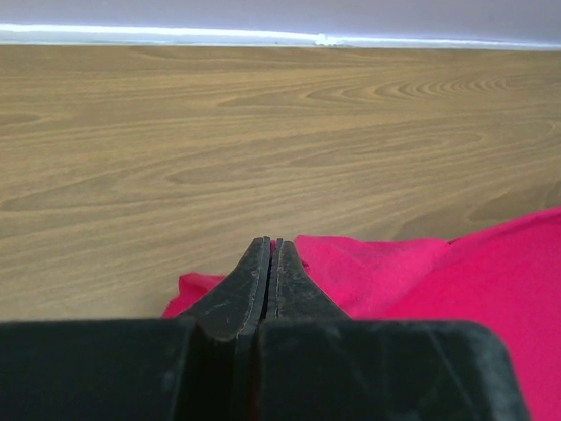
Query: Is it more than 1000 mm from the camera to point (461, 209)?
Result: nope
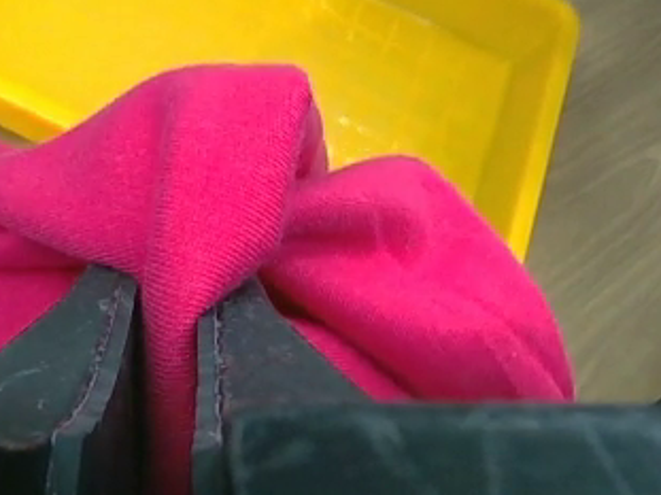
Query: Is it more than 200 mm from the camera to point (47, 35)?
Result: yep
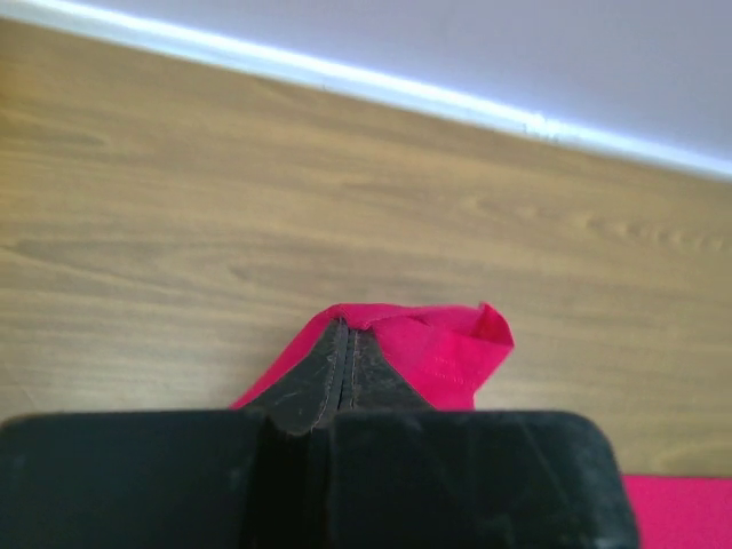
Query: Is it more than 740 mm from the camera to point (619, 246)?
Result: nope
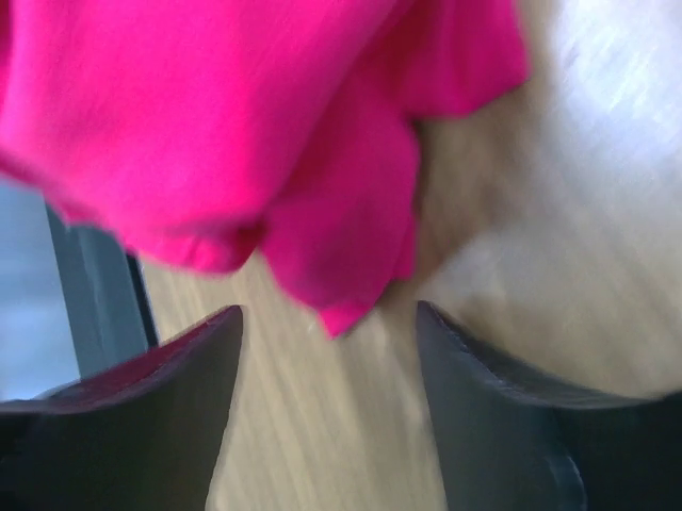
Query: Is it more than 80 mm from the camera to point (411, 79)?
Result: yep
